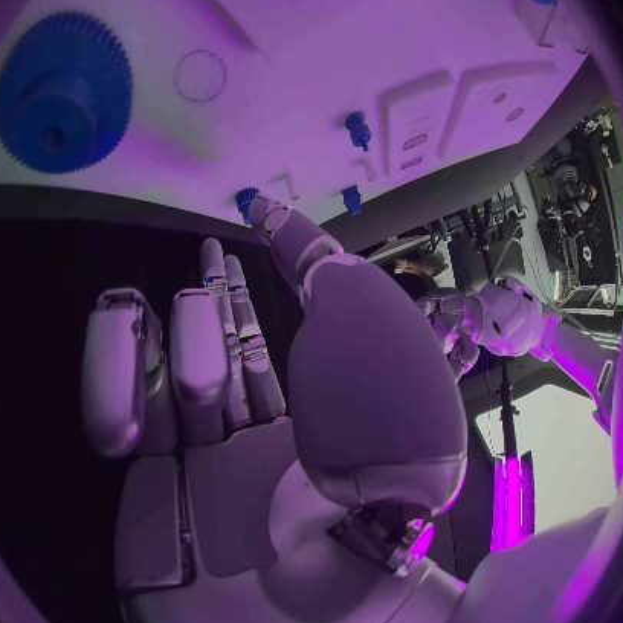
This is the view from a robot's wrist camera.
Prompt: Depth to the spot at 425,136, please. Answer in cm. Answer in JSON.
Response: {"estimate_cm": 14.0}

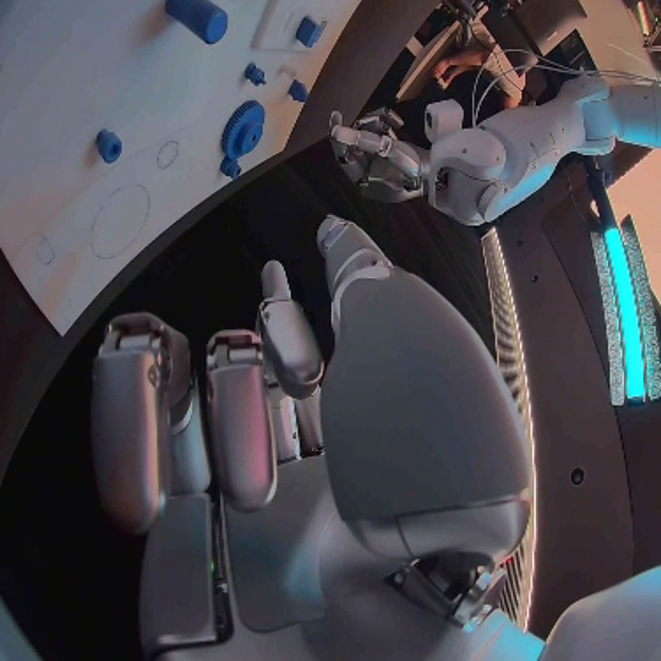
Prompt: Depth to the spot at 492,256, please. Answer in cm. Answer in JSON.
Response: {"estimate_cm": 198.7}

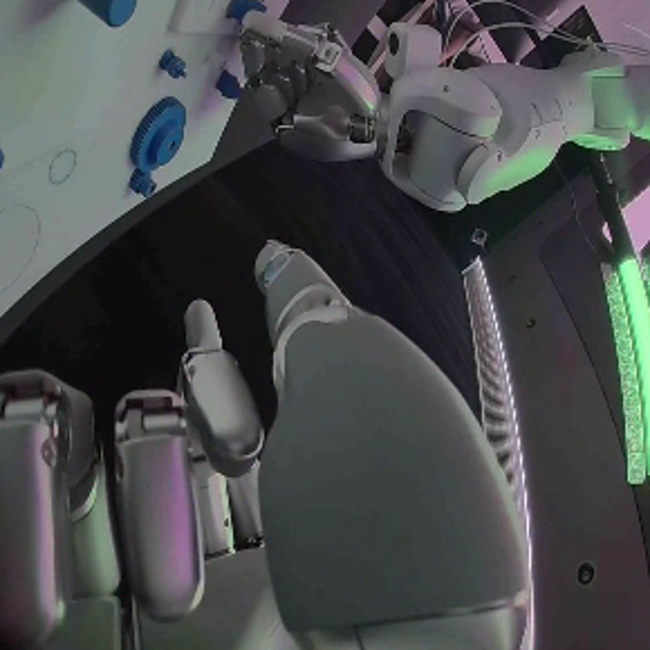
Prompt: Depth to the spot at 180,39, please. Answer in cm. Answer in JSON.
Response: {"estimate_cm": 17.7}

